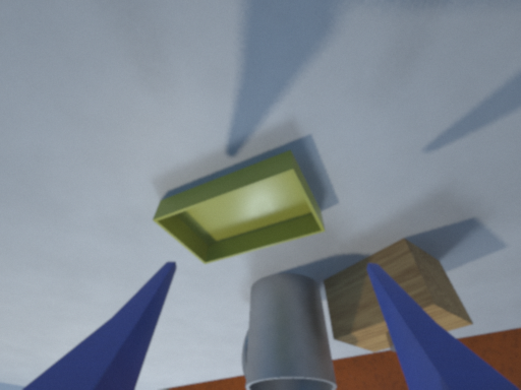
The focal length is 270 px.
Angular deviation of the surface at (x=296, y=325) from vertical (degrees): 1
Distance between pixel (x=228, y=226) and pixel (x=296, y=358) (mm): 118
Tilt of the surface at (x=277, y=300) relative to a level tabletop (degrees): 89
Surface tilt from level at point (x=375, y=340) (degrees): 0
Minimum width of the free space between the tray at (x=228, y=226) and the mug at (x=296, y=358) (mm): 70
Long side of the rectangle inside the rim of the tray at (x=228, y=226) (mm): 99
